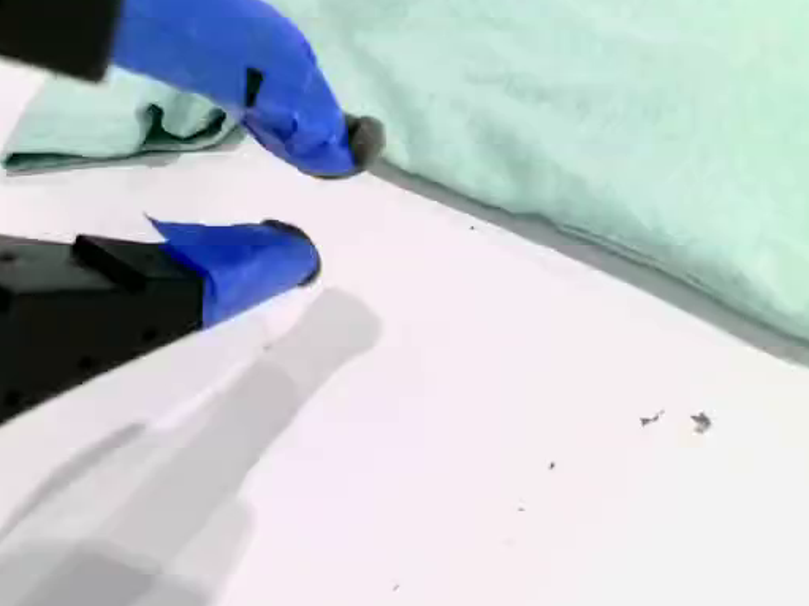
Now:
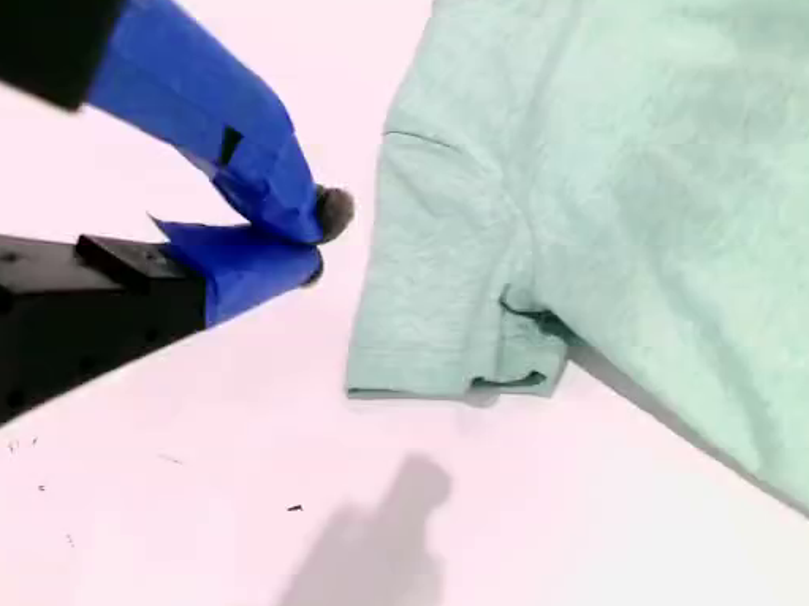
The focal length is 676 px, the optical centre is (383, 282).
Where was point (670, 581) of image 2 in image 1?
[308, 370]
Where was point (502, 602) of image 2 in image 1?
[151, 418]
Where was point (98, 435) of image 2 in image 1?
out of view
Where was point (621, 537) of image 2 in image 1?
[275, 346]
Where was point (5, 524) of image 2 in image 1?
out of view
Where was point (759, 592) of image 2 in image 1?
[375, 364]
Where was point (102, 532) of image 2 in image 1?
out of view
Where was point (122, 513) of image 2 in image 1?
out of view
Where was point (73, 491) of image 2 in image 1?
out of view
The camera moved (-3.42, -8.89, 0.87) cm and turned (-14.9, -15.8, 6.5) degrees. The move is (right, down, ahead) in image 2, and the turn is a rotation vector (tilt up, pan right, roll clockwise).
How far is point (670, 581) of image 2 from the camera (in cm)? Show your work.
Same point in image 1: (308, 370)
Lens distortion: too large to triangulate
Depth by eye ≈ 14.7 cm
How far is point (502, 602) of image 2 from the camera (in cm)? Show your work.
Same point in image 1: (151, 418)
Lens distortion: too large to triangulate
Depth by eye ≈ 16.4 cm
